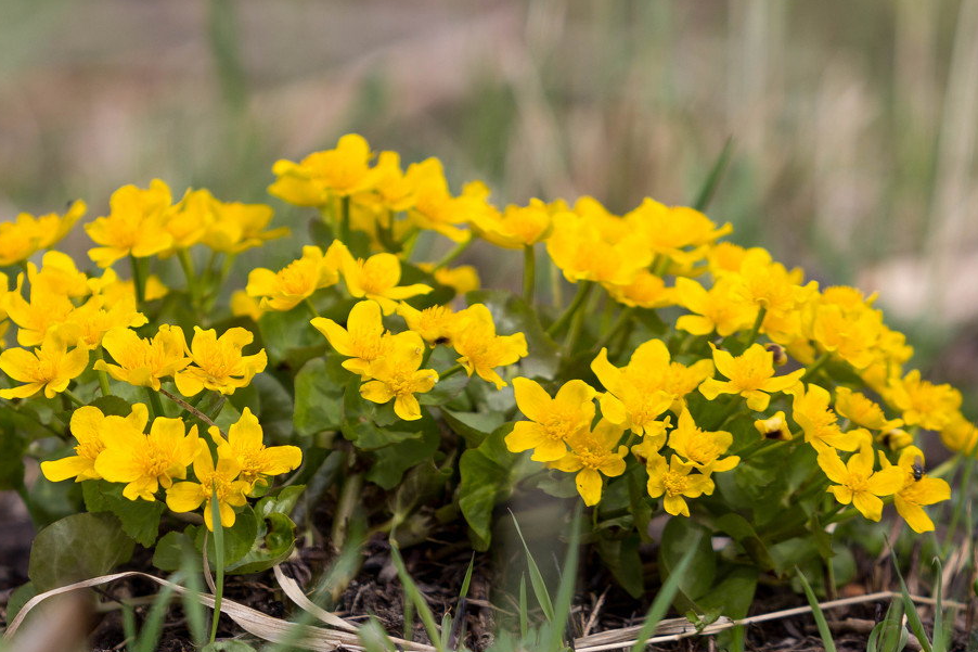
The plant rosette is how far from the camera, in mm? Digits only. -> 463
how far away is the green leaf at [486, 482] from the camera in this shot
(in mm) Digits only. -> 501
